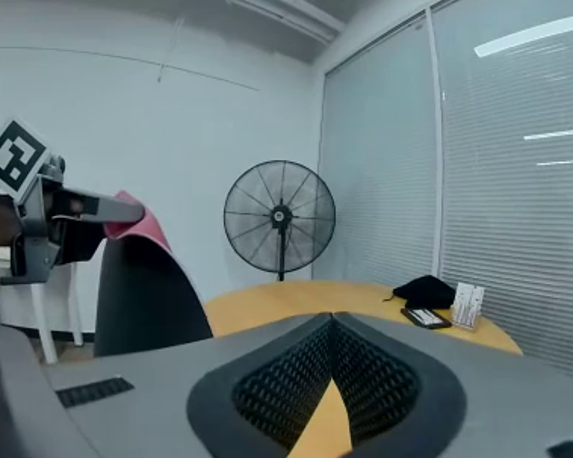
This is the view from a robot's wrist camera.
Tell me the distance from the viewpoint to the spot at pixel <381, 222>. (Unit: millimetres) 1190
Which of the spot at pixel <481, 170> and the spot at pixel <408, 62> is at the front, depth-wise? spot at pixel <481, 170>
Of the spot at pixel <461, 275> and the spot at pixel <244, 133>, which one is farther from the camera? spot at pixel <244, 133>
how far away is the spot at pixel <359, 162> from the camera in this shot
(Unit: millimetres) 1351
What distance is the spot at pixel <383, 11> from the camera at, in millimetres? 1049
